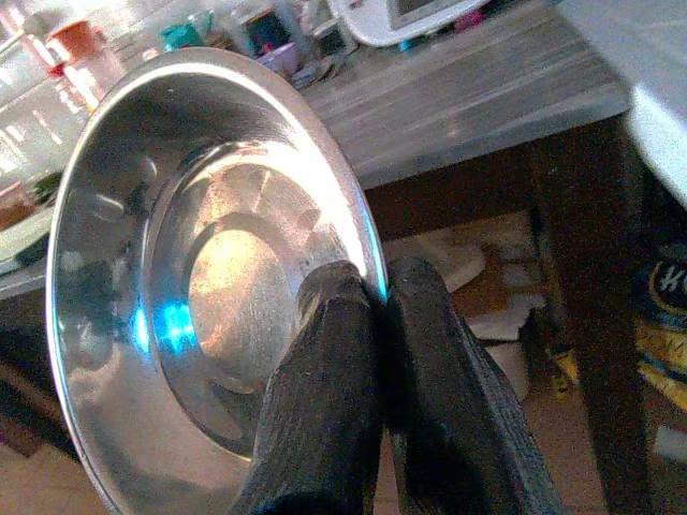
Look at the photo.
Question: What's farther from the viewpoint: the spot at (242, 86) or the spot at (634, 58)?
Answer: The spot at (634, 58) is further away.

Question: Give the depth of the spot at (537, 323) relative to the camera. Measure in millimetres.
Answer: I'd say 837 mm.

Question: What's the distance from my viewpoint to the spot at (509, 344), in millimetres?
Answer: 823 mm from the camera.

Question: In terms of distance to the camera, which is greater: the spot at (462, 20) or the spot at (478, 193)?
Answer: The spot at (462, 20).

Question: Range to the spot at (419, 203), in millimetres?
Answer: The spot at (419, 203) sits about 376 mm away.

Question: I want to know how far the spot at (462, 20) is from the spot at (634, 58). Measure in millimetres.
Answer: That's roughly 379 mm.

